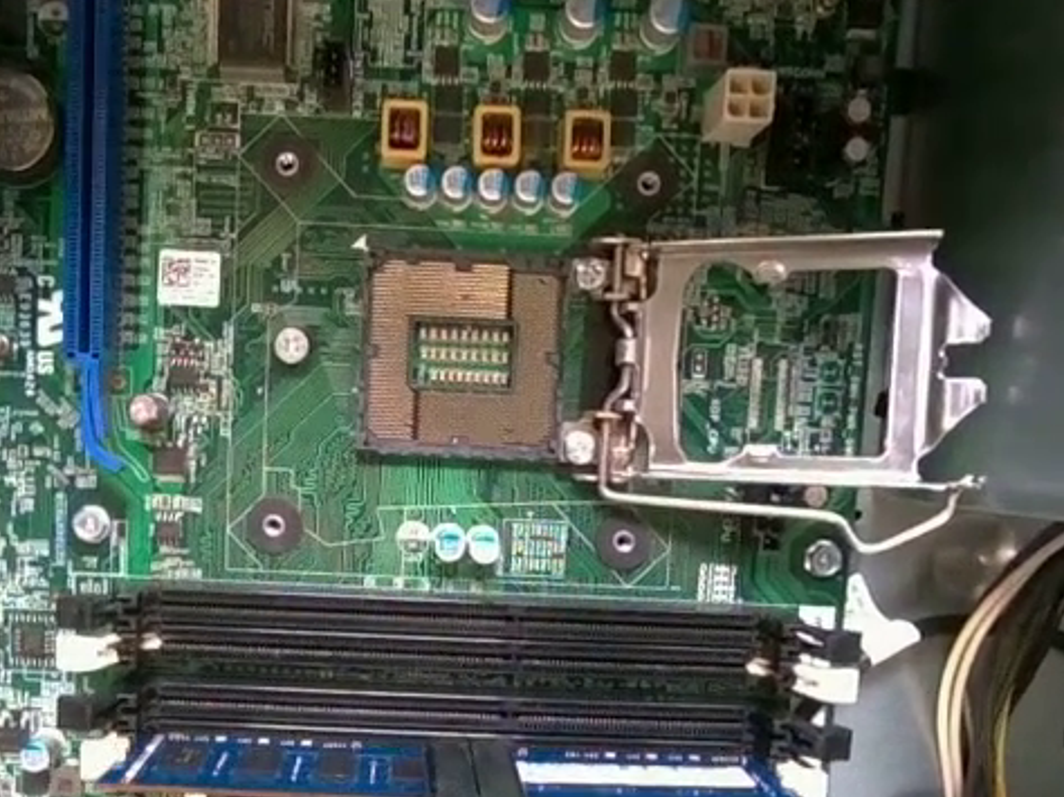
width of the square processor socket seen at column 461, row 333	40 millimetres
